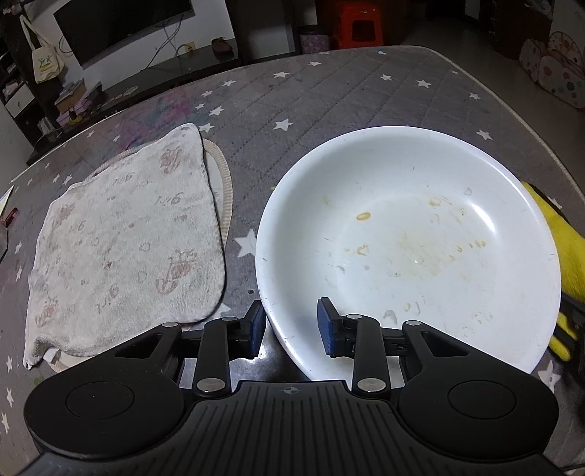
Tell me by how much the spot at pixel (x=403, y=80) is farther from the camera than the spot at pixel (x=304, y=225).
0.147 m
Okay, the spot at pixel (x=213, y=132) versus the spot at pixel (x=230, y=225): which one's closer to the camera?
The spot at pixel (x=230, y=225)
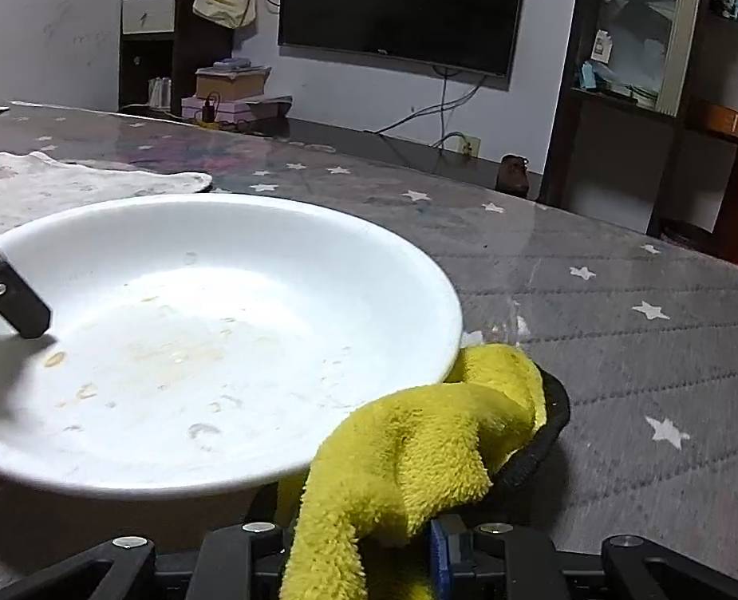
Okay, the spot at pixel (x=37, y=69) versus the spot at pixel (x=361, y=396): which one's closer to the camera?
The spot at pixel (x=361, y=396)
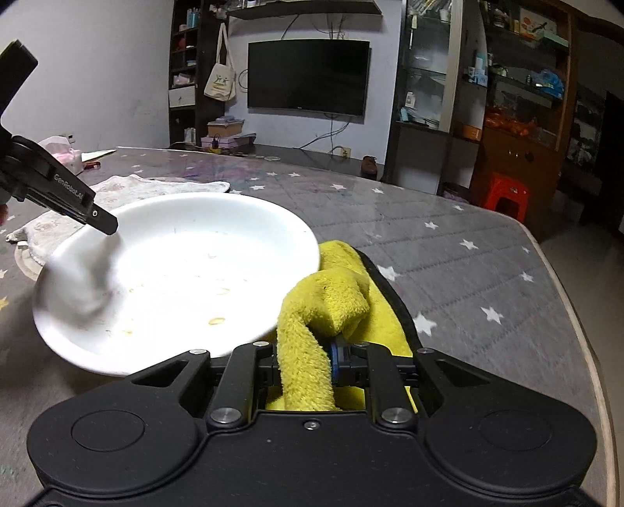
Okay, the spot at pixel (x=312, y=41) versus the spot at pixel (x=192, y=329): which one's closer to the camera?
The spot at pixel (x=192, y=329)
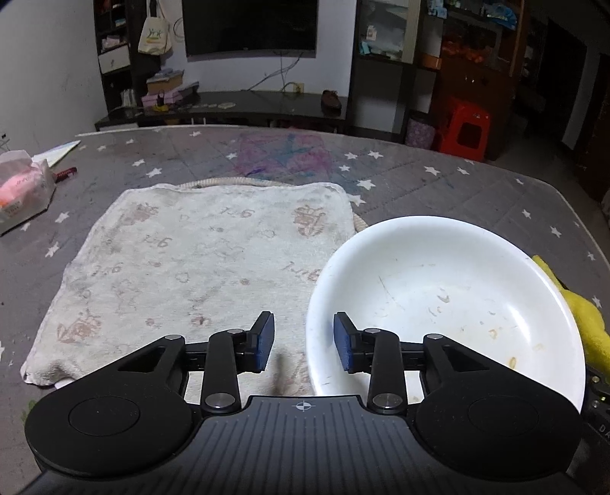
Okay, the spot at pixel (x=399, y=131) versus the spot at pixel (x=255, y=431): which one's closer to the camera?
The spot at pixel (x=255, y=431)
